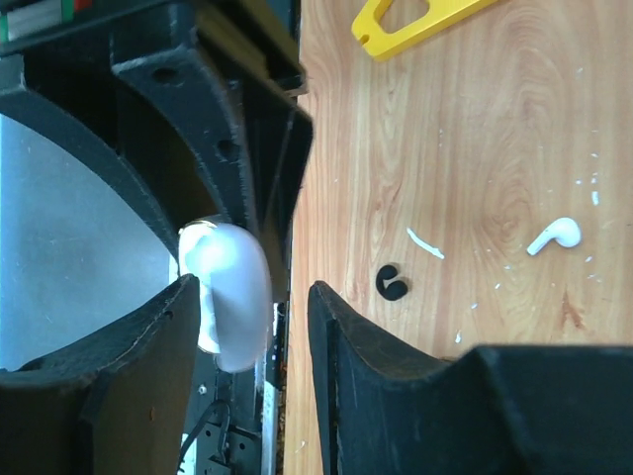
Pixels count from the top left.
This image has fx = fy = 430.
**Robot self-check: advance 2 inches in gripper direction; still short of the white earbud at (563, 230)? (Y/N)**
Y

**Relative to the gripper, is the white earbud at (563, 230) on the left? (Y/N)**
N

